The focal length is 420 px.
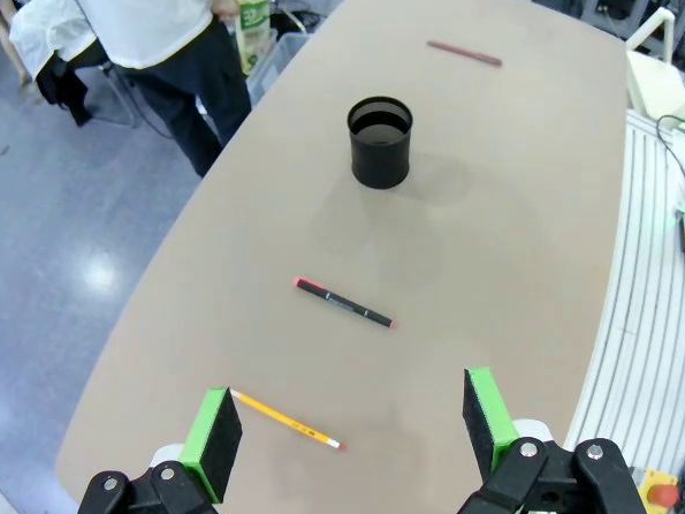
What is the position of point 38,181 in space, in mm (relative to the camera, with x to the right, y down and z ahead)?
(-1731, -448, 1920)

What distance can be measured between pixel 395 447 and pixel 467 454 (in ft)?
0.282

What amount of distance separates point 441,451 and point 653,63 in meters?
1.276

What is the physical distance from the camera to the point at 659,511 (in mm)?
416

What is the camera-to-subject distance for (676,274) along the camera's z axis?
2.021 ft

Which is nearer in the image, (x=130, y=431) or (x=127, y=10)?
(x=130, y=431)

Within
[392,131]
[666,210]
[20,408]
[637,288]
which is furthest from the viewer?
[20,408]

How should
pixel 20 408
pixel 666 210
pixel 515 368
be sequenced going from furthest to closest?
pixel 20 408 → pixel 666 210 → pixel 515 368

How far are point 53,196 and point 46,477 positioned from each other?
141.6cm

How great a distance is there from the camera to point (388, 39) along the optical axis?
707 mm

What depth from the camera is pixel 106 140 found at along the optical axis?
6.416 ft

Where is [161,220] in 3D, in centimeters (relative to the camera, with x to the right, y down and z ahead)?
(-78.4, -16.2, 170.1)

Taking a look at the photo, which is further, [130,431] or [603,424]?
[603,424]

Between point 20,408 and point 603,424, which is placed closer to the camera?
point 603,424

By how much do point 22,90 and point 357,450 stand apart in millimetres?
3484

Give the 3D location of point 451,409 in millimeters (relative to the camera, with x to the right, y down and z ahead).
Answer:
(128, 177, 455)

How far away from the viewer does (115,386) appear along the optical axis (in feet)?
1.641

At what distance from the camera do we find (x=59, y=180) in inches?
74.60

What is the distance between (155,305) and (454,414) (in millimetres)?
417

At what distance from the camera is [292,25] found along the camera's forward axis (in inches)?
80.18

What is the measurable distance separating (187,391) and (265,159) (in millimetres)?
353

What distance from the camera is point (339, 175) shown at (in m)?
0.595

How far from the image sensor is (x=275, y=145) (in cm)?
62.9
